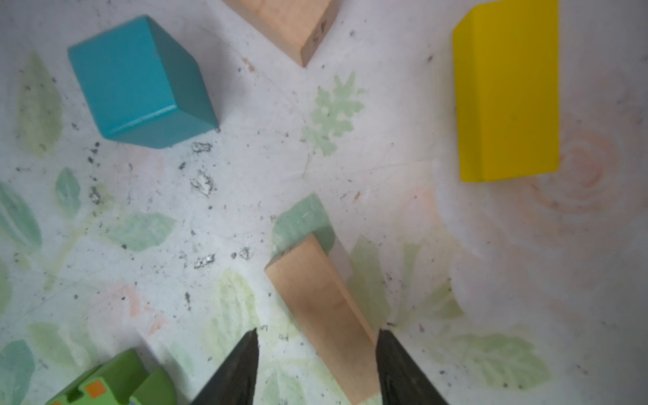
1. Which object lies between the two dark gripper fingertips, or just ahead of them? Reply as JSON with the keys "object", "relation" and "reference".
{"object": "tan block", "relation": "between or just ahead of", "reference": "dark gripper fingertips"}
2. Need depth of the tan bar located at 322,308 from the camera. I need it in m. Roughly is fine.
0.10 metres
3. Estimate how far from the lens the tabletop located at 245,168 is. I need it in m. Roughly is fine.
0.11 metres
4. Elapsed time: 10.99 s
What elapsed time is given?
The elapsed time given is 10.99 s.
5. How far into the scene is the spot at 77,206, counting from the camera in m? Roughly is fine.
0.11 metres
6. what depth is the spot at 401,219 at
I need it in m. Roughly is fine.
0.11 metres
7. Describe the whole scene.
Several colored and plain blocks are spread over a pale surface printed with faded leaves and flowers. A teal block, a yellow block, two tan blocks and a green piece with an orange patch are in view. Two dark gripper fingertips reach in from the bottom edge, near one of the tan blocks.
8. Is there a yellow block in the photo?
Yes, there is a yellow block in the photo.
